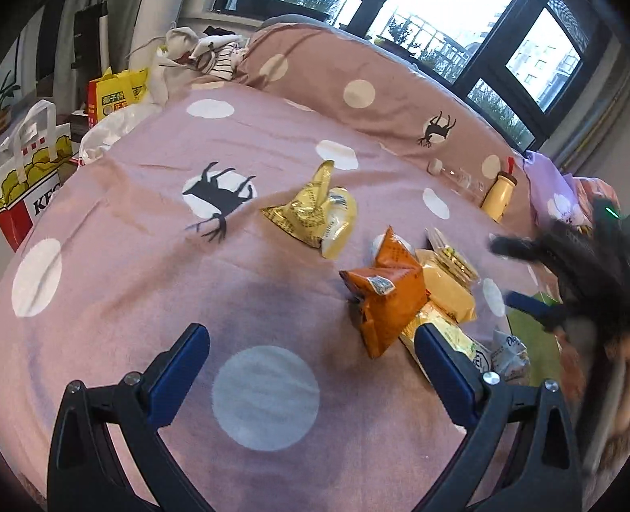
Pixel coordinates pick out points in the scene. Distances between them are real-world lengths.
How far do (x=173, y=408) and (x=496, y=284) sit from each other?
43.9 centimetres

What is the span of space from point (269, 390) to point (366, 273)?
10.0cm

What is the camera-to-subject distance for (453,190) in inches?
19.31

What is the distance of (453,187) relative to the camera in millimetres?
496

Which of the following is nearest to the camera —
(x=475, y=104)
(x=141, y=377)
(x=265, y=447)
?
(x=141, y=377)

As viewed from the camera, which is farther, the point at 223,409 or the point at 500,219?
the point at 500,219

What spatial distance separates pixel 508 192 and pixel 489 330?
45.2cm

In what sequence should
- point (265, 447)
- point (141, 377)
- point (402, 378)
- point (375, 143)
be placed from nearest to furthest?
point (141, 377), point (265, 447), point (402, 378), point (375, 143)

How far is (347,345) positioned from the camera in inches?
6.91

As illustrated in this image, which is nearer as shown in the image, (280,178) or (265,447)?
(265,447)

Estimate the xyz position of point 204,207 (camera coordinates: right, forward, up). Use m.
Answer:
(-0.093, 0.190, 0.041)

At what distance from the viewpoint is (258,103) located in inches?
13.60

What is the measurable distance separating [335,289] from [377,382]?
0.083m

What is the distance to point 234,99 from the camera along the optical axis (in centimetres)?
32.9

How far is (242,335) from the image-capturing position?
149 millimetres

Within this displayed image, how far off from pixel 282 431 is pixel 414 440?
108 mm

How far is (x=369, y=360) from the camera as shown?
0.573 feet

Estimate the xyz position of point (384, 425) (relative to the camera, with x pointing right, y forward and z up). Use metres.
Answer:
(0.051, 0.144, -0.124)

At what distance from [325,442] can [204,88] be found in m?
0.521

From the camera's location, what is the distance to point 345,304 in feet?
0.645

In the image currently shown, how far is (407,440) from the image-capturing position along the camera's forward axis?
5.54 inches

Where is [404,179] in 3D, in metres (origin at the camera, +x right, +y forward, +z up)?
(0.149, 0.379, 0.127)

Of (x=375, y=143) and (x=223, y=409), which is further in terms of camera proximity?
(x=375, y=143)
